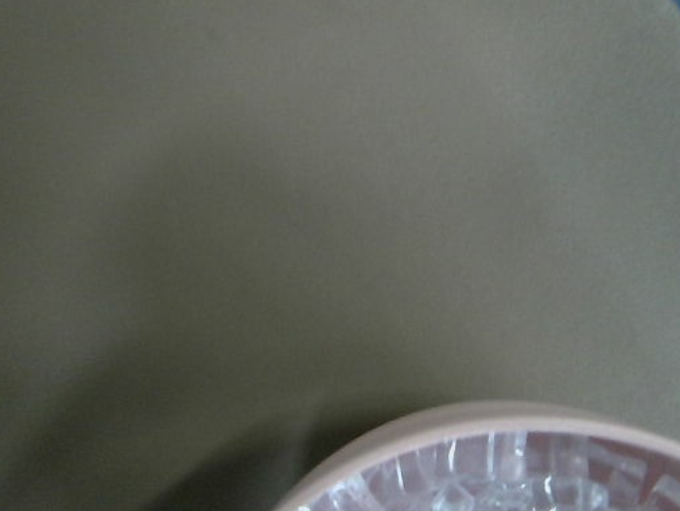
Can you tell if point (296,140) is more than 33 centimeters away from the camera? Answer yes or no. No
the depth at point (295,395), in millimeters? 260 millimeters
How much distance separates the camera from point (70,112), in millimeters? 256 millimeters
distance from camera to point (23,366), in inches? 10.5 inches
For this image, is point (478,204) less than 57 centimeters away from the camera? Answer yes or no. Yes
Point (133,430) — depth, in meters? 0.266 meters
